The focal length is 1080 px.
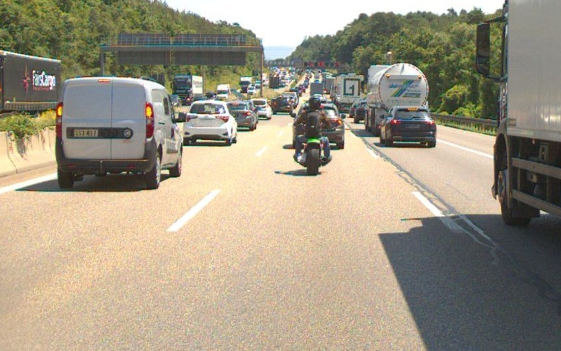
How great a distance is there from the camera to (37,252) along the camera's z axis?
11.2m

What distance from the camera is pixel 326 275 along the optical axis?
981 centimetres

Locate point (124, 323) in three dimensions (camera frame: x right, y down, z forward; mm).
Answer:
(-1079, 972, 7662)

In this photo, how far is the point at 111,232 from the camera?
42.5ft

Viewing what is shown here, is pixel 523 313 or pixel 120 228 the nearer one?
pixel 523 313

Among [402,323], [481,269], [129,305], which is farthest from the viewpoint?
[481,269]

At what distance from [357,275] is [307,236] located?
296 cm

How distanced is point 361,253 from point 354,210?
4.46 meters

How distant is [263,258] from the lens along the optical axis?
423 inches

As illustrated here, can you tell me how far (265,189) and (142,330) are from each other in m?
11.6

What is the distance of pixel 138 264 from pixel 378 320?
10.8 feet

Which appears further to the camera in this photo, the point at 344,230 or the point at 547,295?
the point at 344,230

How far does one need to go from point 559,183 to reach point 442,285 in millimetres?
2493

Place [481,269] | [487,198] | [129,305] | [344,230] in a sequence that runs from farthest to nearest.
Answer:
[487,198]
[344,230]
[481,269]
[129,305]

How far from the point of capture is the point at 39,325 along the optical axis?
25.0ft

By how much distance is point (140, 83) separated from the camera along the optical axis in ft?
59.8

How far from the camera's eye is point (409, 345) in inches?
274

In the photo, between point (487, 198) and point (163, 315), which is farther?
point (487, 198)

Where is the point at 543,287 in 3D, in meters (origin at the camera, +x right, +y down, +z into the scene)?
(2.25, 0.90, 9.16)

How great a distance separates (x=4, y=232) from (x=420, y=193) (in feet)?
26.5

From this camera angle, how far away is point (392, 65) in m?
50.5

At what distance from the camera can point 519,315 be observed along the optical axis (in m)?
7.89

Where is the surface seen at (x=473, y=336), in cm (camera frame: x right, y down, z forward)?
(128, 102, 717)
